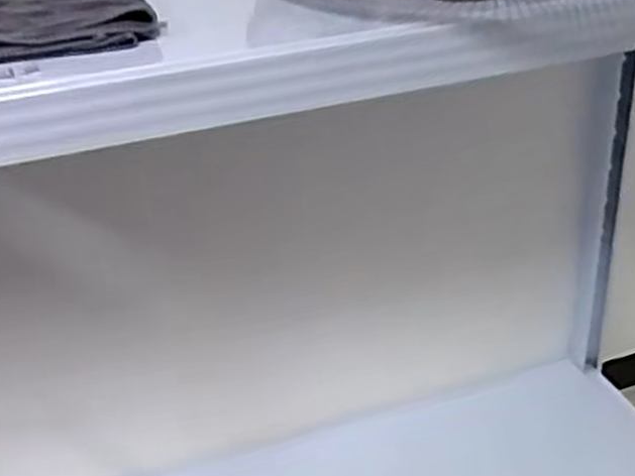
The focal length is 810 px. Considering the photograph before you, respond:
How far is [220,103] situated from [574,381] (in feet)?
3.25

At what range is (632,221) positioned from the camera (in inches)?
54.94

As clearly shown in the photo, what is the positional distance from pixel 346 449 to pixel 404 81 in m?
0.80

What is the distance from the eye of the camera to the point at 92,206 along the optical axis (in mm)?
1019

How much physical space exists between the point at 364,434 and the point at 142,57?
857 mm

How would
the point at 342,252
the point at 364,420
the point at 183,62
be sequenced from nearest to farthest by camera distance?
the point at 183,62 → the point at 342,252 → the point at 364,420

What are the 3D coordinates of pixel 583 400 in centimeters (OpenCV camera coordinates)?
(43.3, 26.5, 133.5)

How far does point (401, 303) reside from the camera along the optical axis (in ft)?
4.19

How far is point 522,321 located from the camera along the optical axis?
1.36 m

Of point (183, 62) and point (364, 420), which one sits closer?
point (183, 62)

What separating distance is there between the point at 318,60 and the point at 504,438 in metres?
0.85

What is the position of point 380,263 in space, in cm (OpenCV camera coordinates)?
(9.5, 3.9, 122.8)

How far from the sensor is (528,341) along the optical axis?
1.37 meters

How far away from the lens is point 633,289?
148.5 cm

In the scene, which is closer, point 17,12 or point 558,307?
point 17,12

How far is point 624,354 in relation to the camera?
5.030 feet

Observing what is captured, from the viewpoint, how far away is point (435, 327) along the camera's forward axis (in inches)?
51.69

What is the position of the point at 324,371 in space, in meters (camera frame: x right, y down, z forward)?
(0.011, 0.213, 1.304)

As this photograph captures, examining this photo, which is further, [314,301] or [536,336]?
[536,336]

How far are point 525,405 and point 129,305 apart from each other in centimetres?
64.9

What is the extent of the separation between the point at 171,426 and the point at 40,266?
0.34 meters

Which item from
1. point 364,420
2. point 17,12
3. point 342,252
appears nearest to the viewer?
point 17,12

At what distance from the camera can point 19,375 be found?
46.12 inches
